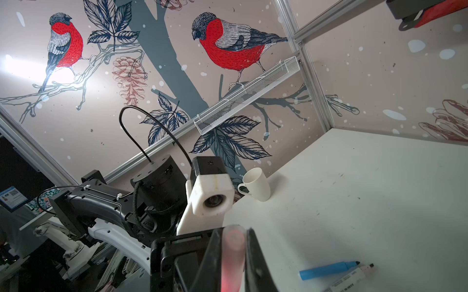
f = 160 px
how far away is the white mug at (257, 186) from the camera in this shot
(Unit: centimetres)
About 58.4 centimetres.

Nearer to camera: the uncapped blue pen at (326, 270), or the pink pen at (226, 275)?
The pink pen.

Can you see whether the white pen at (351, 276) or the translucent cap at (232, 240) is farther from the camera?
The white pen.

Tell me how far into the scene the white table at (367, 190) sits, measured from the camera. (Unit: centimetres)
About 44.0 centimetres.

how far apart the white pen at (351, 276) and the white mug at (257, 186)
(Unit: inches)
About 12.7 inches.

